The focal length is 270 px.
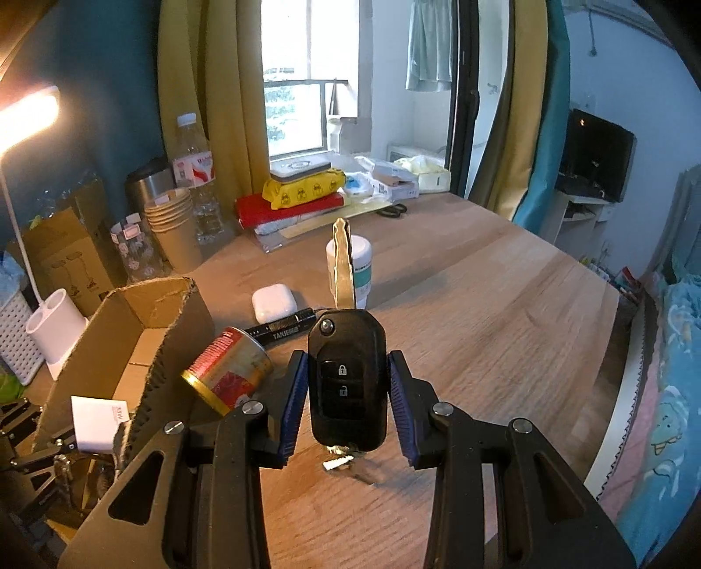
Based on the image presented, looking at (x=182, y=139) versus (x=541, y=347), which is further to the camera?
(x=182, y=139)

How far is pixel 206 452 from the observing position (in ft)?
0.199

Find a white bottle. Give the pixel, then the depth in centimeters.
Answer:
[361,272], 25.0 centimeters

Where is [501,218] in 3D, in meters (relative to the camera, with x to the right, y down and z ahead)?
(0.310, -0.135, 0.464)

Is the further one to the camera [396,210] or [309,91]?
[309,91]

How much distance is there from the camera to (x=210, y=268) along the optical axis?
365mm

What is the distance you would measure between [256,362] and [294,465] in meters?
0.085

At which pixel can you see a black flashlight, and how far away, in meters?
[285, 330], 0.257 meters

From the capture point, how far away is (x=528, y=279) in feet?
1.052

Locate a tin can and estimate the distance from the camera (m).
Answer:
[228,367], 0.178 m

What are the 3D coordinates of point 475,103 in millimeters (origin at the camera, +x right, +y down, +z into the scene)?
(490, -691, 766)

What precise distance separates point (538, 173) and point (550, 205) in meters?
0.158

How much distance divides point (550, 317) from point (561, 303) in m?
0.045

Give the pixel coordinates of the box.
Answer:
(175, 332)

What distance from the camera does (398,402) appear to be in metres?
0.088

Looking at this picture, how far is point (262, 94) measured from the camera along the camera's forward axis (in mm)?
360

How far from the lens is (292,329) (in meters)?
0.259

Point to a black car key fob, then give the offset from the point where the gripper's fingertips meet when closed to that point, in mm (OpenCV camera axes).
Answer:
(348, 381), offset (0, 2, -25)

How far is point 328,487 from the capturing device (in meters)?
0.153

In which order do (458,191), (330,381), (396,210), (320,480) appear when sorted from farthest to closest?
(458,191)
(396,210)
(320,480)
(330,381)

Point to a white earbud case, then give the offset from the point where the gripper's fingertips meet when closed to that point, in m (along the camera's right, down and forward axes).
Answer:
(274, 301), offset (-0.076, -0.020, 0.148)

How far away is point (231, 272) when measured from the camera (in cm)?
35.7

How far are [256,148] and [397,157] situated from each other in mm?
2130
